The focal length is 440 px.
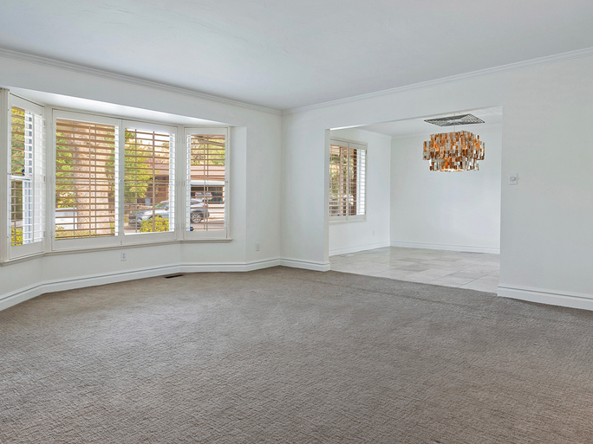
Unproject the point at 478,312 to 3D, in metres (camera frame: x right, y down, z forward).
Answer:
(1.84, 0.91, 4.41)

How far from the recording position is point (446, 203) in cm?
964

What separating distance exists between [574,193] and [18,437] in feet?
16.4

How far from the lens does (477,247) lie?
929cm

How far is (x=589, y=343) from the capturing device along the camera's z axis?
350 cm

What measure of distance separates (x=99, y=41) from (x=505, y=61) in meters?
4.25

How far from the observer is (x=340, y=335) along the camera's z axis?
3751 mm

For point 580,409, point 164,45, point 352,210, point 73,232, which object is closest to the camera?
point 580,409

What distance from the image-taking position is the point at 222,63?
478cm

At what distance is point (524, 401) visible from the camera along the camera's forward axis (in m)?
2.53

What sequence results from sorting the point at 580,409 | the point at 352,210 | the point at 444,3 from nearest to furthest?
the point at 580,409 → the point at 444,3 → the point at 352,210

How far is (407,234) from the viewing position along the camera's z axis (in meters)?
10.3

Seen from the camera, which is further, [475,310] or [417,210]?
[417,210]

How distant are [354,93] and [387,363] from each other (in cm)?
419

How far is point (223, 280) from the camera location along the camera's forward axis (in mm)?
6169

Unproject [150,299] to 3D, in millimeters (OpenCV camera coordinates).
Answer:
(-1668, 872, 5132)

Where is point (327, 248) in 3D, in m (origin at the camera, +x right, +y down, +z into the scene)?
(0.50, 0.42, 7.00)

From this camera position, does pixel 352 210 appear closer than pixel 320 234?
No

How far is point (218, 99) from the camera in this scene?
647 centimetres

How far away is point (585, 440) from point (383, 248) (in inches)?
310

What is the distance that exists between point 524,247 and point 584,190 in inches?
34.1

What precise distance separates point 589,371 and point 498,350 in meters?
0.60
